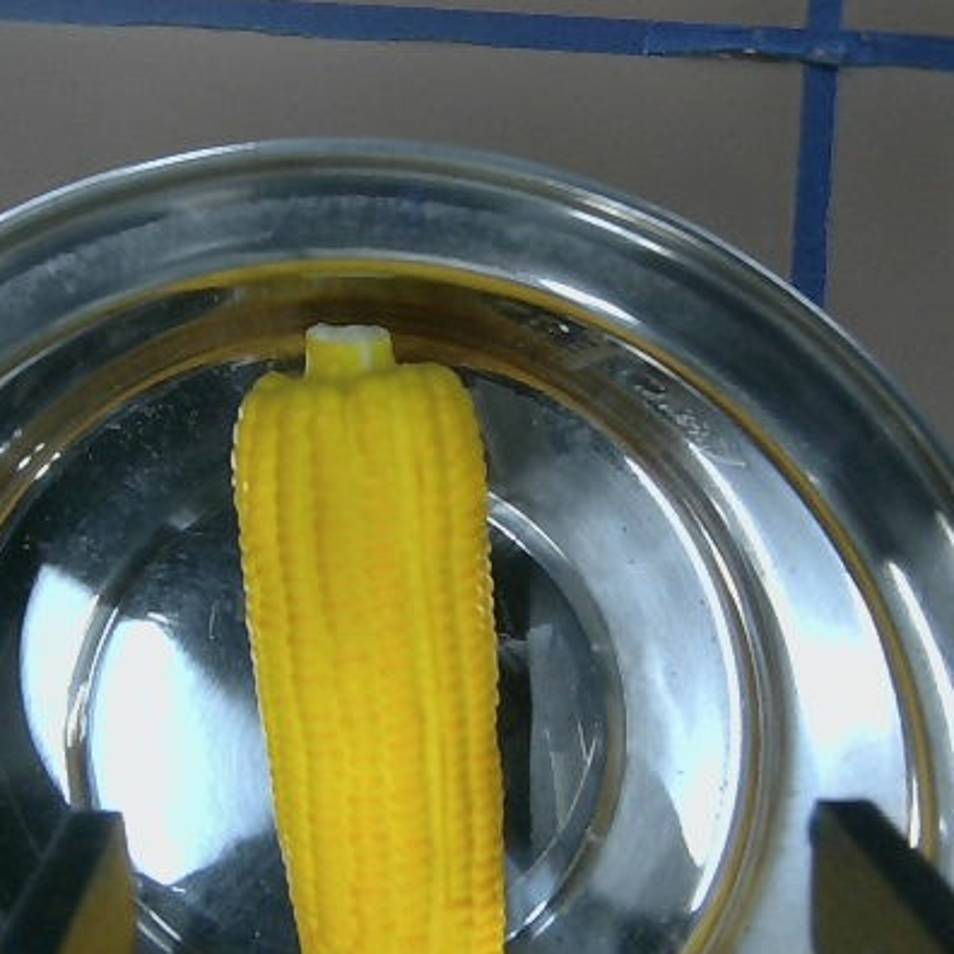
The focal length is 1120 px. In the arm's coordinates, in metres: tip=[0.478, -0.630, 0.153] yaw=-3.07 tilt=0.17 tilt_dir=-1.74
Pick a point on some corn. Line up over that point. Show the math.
Corn: at (362, 490)
Spot straight below the gripper: (434, 741)
Gap right in the picture ≈ -0.014 m
Gap up in the picture ≈ 0.049 m
Picture right, in the arm's axes = (cos(yaw), sin(yaw)) = (cos(-3.07), sin(-3.07)) = (-0.997, -0.072)
Picture up, in the arm's axes = (-sin(yaw), cos(yaw)) = (0.072, -0.997)
Move = gap right * picture right + gap up * picture up = -0.014 * (-0.997, -0.072) + 0.049 * (0.072, -0.997) = (0.017, -0.048) m
New position = tip + move = (0.478, -0.630) + (0.017, -0.048) = (0.495, -0.678) m
Length of the move = sqrt(0.017^2 + (-0.048)^2) = 0.051 m
Lined up to begin with (within 0.02 m)? 0.051 >= 0.02, so no
